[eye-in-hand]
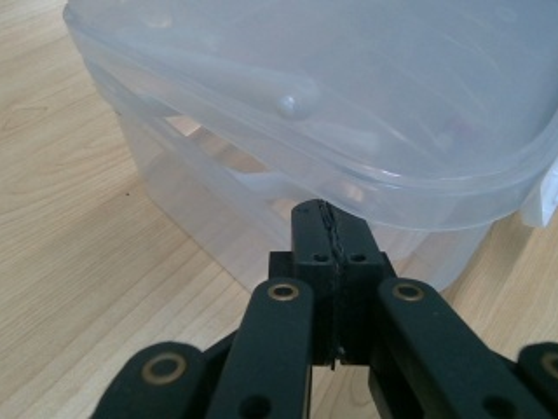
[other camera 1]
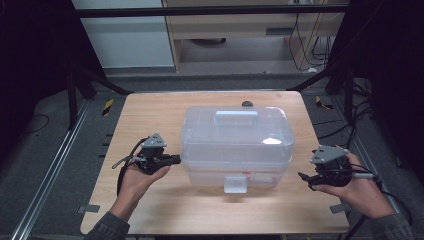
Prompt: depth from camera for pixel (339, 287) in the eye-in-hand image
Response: Around 3.2 inches.

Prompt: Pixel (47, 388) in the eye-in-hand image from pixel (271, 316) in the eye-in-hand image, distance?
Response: 6.9 inches

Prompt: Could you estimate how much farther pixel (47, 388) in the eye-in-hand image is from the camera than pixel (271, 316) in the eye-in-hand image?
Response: By about 4.6 inches.

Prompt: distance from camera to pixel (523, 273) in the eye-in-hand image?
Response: About 9.8 inches from the camera.

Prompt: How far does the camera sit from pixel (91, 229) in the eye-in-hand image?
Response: Depth: 9.1 inches.

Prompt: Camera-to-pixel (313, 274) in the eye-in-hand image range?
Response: 3.2 inches, roughly.

